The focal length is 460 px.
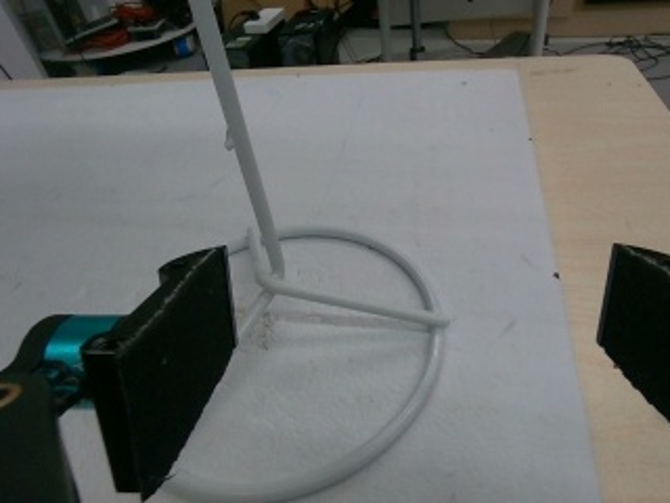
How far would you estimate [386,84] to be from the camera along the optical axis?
382 mm

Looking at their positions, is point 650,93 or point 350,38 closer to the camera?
point 650,93

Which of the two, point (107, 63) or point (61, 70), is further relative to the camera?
point (107, 63)

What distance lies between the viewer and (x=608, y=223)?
242 mm

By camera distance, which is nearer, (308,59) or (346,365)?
(346,365)

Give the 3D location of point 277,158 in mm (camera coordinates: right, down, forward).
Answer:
(-38, -63, 311)

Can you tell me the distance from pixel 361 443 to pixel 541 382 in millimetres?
68

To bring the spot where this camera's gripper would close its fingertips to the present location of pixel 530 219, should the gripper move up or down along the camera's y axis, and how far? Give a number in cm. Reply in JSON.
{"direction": "up", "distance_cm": 2.3}

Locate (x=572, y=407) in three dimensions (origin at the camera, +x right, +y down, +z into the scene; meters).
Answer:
(0.082, 0.054, 0.150)

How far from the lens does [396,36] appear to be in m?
2.138

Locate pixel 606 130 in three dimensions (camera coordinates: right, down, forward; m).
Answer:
(0.197, -0.088, 0.315)

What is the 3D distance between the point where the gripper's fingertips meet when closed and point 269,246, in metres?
0.070

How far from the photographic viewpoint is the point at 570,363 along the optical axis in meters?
0.162

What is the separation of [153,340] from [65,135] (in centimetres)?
38.9

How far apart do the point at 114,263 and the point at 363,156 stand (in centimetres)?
15.9

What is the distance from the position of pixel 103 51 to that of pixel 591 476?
102.14 inches

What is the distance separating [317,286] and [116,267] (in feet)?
0.365

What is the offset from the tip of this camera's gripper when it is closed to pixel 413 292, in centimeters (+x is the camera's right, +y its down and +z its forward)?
(1.8, 1.2, 9.0)

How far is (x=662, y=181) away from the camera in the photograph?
26.3 centimetres

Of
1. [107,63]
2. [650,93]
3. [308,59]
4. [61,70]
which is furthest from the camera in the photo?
[107,63]

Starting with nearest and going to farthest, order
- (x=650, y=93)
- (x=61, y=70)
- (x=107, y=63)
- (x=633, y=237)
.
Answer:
(x=633, y=237)
(x=650, y=93)
(x=61, y=70)
(x=107, y=63)

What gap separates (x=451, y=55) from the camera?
2.150 metres

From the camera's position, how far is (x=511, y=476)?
137mm

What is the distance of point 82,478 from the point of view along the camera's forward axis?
16.1 cm

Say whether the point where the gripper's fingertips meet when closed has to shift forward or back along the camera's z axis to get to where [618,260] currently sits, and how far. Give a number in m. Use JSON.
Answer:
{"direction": "back", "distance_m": 0.021}

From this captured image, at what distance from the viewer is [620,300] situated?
3.56 inches

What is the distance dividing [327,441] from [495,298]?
91mm
